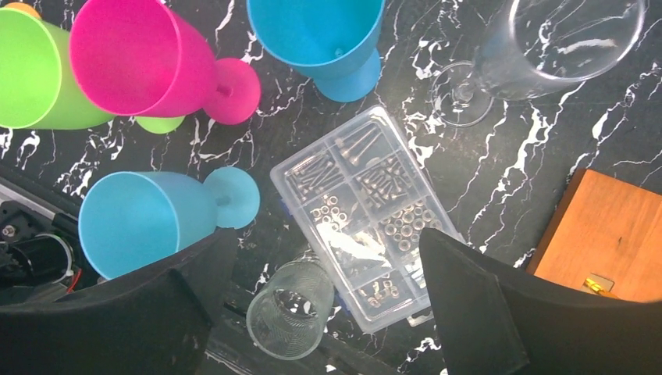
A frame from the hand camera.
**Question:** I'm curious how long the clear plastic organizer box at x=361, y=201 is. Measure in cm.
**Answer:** 20.2

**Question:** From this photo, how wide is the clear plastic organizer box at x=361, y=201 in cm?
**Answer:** 13.3

